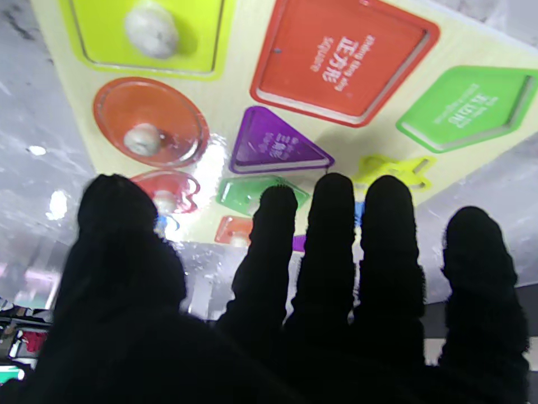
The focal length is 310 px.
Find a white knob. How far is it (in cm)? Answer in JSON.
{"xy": [143, 139], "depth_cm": 12.5}
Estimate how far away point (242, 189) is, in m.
0.176
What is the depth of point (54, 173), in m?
0.171
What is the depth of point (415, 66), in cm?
10.4
